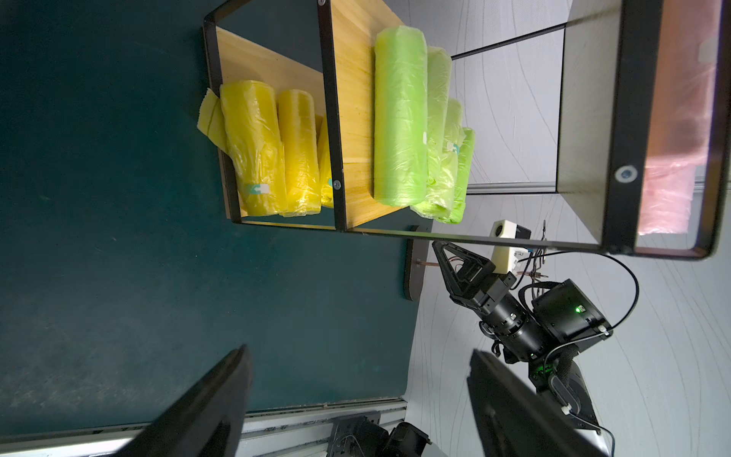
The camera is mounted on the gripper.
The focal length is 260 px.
Seen from the wrist camera, the yellow roll at (247,97) is offset from the fingertips by one hundred eleven millimetres left.
The left/right gap between the gripper fingers and the lime green roll at (435,208) measures eighty-five millimetres right.
Judging by the wrist camera, the tool tip reaches alignment with the yellow roll at (247,97) by moving up.
